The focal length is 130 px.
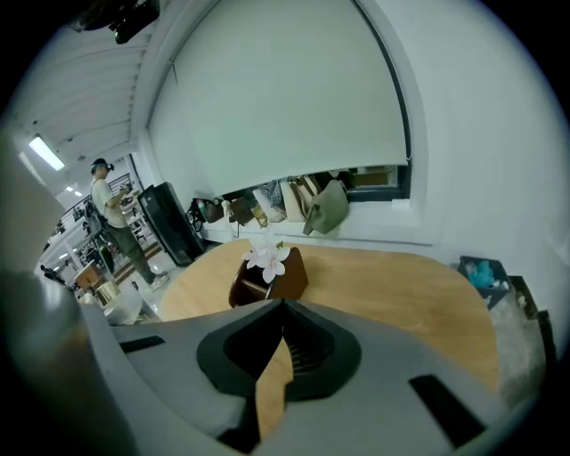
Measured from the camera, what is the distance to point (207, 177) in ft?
4.38

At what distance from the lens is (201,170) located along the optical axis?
1.32 m

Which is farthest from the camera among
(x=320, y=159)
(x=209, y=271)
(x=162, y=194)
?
(x=162, y=194)

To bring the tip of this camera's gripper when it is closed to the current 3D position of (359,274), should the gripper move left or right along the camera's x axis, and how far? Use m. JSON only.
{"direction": "right", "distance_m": 0.189}

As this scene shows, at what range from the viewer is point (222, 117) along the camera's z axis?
0.84m

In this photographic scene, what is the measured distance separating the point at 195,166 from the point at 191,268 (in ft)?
4.54

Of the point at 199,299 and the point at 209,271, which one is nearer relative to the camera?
the point at 199,299

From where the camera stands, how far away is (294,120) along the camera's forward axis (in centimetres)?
66.0

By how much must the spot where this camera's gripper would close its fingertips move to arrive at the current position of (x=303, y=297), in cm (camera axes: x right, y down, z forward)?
(4.9, 10.4, 19.0)

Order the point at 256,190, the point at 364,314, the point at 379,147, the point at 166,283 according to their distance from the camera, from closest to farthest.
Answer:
the point at 364,314
the point at 379,147
the point at 256,190
the point at 166,283

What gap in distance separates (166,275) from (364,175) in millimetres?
2710

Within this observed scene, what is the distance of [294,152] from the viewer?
77.1 cm

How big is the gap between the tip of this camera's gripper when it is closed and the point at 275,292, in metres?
0.13

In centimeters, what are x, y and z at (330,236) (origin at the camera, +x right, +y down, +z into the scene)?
(25.2, 3.5, 72.5)

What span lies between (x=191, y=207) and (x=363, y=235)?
6.370 feet

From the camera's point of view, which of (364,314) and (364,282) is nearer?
(364,314)

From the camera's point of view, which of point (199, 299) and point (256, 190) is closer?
point (199, 299)

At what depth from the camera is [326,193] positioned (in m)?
0.64

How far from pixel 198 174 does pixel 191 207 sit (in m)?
0.48

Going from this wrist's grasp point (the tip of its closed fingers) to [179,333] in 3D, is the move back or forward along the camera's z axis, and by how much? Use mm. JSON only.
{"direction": "back", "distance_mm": 58}

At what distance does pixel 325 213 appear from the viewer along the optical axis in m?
0.59

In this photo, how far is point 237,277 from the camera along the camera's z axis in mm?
268

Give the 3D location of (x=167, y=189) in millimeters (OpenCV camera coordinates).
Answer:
(-1412, -493, 1282)

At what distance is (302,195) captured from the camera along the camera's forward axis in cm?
75.6

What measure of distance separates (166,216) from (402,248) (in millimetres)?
2058

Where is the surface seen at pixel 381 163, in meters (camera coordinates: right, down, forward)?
(0.508, -0.353, 0.581)

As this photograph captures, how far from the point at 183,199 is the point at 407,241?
9.121 ft
